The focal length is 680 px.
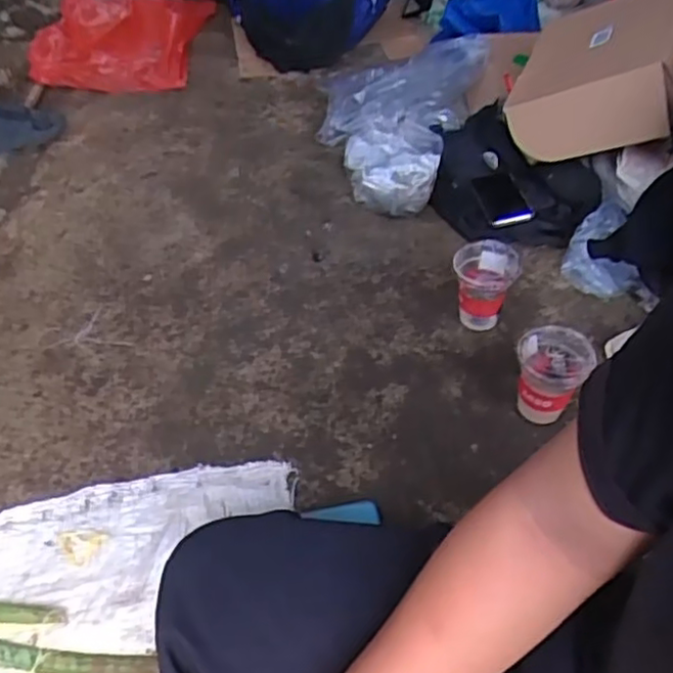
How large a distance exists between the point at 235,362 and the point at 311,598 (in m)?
0.523

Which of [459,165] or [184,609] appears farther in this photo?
[459,165]

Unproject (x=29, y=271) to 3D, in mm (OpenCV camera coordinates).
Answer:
(-512, -108, 1138)

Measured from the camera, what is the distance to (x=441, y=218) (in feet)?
4.145

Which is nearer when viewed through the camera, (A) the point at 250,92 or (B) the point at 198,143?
(B) the point at 198,143

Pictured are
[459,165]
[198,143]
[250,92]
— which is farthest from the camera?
[250,92]

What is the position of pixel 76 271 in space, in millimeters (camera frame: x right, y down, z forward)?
(-436, -109, 1143)

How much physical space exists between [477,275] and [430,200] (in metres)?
0.313

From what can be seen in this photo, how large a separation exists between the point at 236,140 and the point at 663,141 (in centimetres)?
84.5

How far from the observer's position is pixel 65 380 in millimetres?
990

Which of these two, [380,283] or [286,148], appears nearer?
[380,283]

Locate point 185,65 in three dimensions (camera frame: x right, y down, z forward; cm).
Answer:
(-36.4, -65.3, 164.9)

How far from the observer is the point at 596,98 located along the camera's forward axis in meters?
1.071

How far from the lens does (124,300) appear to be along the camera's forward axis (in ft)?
3.573

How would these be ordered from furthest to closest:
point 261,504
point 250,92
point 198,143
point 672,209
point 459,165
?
point 250,92 → point 198,143 → point 459,165 → point 672,209 → point 261,504

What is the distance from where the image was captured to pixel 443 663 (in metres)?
0.426

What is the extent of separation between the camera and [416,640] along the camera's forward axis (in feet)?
1.410

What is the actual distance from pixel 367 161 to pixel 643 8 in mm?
523

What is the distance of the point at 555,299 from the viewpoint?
3.602ft

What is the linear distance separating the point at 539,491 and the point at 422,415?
1.689ft

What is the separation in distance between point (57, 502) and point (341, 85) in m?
1.023

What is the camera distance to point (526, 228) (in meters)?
1.177

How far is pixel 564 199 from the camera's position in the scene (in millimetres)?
1172
